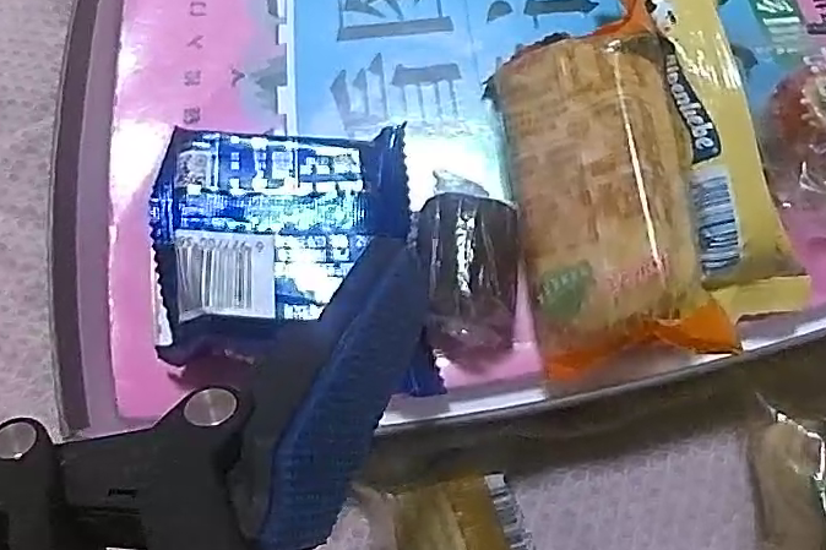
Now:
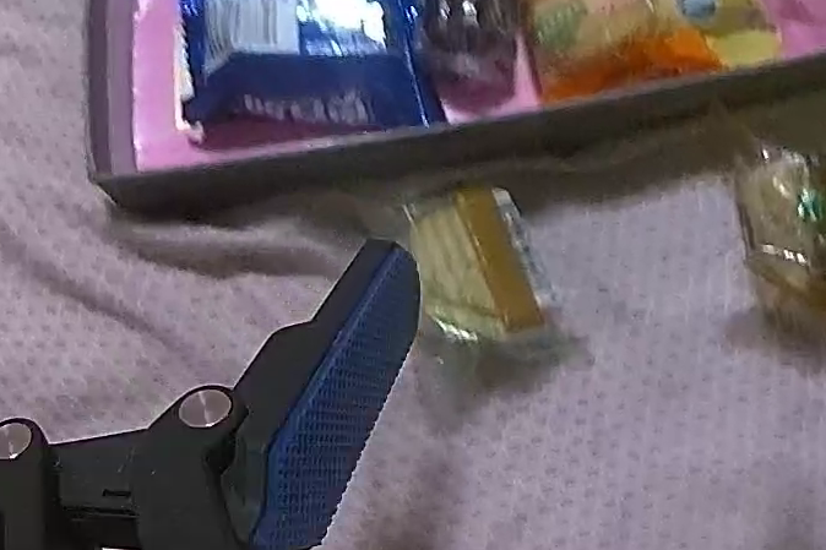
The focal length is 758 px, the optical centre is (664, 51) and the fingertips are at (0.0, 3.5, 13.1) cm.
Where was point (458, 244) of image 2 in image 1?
[446, 532]
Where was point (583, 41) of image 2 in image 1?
[588, 315]
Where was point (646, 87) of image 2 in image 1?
[654, 374]
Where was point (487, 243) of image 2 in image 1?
[477, 531]
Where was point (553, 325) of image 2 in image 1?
out of view
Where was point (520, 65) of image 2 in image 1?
[520, 315]
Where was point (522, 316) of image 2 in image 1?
out of view
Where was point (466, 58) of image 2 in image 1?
[458, 323]
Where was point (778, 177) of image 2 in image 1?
[793, 454]
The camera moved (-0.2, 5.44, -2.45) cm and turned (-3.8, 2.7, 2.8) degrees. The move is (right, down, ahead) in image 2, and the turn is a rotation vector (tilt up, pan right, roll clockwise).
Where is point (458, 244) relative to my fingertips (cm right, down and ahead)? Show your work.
In image 1: (446, 532)
Lens distortion: too large to triangulate
Estimated depth ≈ 16.5 cm
Right of the camera ≈ -4.7 cm
Down from the camera ≈ 4.4 cm
Offset = (right, down, depth) - fingertips = (-4.7, 4.4, 16.5) - (0.0, 3.5, 13.1) = (-4.7, 0.9, 3.4) cm
If I closed now, would that point be between the fingertips? no
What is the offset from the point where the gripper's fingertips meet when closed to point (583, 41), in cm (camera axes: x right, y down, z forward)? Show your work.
In image 1: (588, 315)
Lens distortion: small
Without the rotation = (588, 315) rotated by (3.8, -2.7, -2.8) degrees = (565, 265)
Disparity in y = 265 - 41 = 224 px
Pixels from centre = 265 - 51 = 214 px
Depth = (focal length · move down - pixels from centre · move ahead) / disparity = (758 · 5.44 - 214 · (-2.45)) / 224 = (4123.52 - (-524.3)) / 224 = 4647.82 / 224 = 20.7 cm
Right of the camera = (x - centre x) · depth / focal length = (583 - 664) · 20.7 / 758 = -2.2 cm
Down from the camera = (y - centre y) · depth / focal length = (41 - 51) · 20.7 / 758 = -0.3 cm
Offset = (right, down, depth) - fingertips = (-2.2, -0.3, 20.7) - (0.0, 3.5, 13.1) = (-2.2, -3.8, 7.6) cm
If I closed now, would that point be between the fingertips? no
